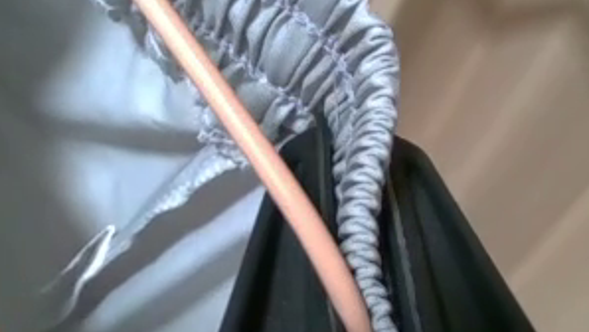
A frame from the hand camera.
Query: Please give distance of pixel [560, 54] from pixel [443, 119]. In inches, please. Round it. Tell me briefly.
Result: Estimated: 5 inches.
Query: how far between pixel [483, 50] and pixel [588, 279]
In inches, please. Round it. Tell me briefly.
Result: Best guess: 9 inches.
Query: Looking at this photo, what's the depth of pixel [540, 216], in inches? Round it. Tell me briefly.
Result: Around 22 inches.
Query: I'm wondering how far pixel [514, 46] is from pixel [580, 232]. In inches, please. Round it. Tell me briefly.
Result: 7 inches
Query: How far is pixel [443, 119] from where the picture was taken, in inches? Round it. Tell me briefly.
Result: Pixel [443, 119] sits about 23 inches away.
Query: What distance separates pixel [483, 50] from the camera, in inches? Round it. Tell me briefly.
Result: About 21 inches from the camera.
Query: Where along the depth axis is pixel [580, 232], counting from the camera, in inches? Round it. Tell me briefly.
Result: That's 22 inches.
